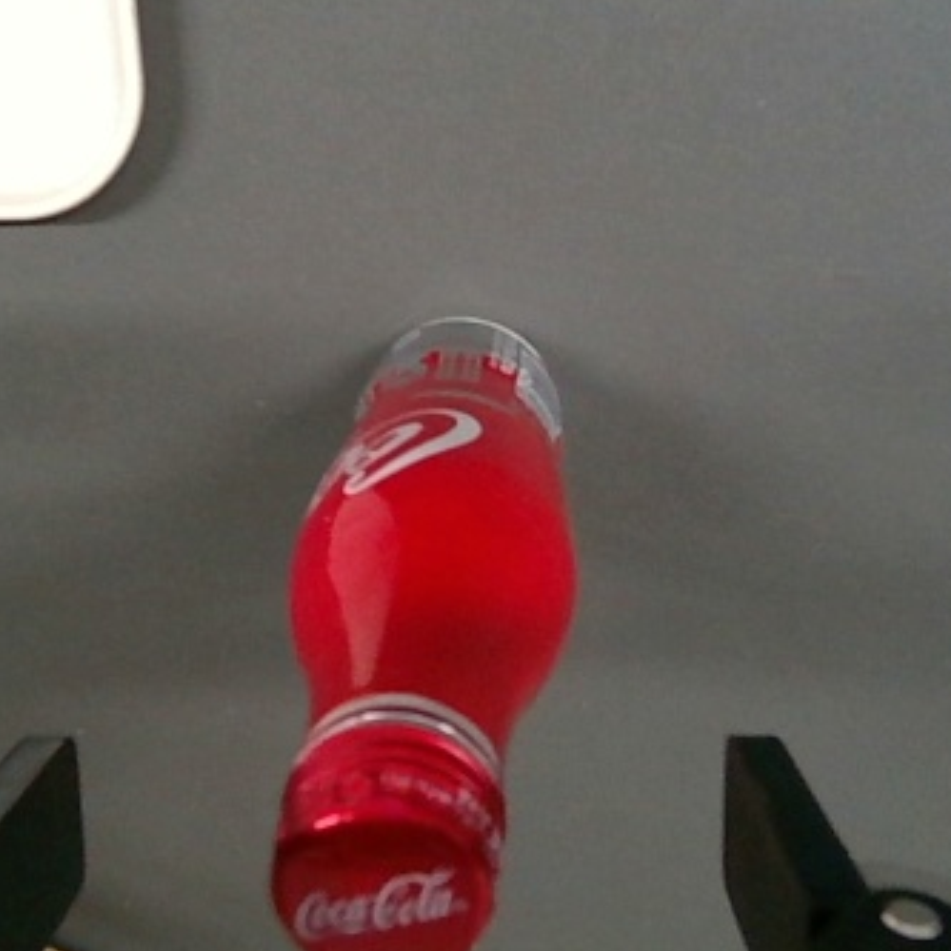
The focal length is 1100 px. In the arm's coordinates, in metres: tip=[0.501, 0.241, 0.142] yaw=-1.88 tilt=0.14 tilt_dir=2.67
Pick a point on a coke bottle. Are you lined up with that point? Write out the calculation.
Coke bottle: pixel (424, 652)
Spot straight below the gripper: (389, 759)
Offset right in the image ≈ 0.005 m
Offset up in the image ≈ 0.016 m
Image right, in the arm's axes = (cos(yaw), sin(yaw)) = (cos(-1.88), sin(-1.88)) = (-0.304, -0.953)
Image up, in the arm's axes = (-sin(yaw), cos(yaw)) = (0.953, -0.304)
Move = offset right × image right + offset up × image up = 0.005 × (-0.304, -0.953) + 0.016 × (0.953, -0.304) = (0.014, -0.010) m
Target = tip + move = (0.501, 0.241) + (0.014, -0.010) = (0.515, 0.231) m
Length of the move = √(0.014² + (-0.010)²) = 0.017 m
Lined up (within 0.02 m)? 0.017 < 0.02, so yes
